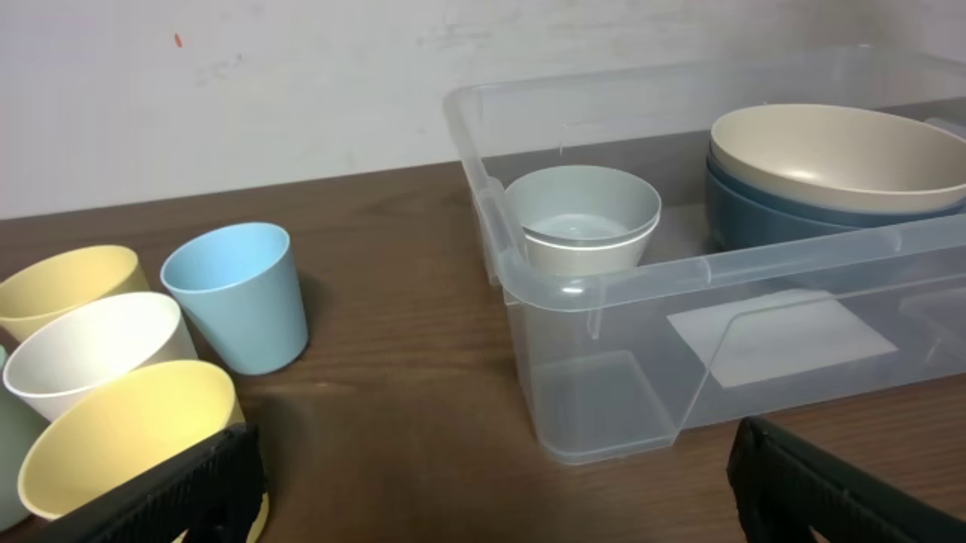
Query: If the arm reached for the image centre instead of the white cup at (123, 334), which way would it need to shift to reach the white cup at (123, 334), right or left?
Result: Left
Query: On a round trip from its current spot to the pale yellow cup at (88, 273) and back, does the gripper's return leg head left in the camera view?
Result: No
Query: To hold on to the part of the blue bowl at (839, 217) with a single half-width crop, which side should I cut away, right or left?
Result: Left
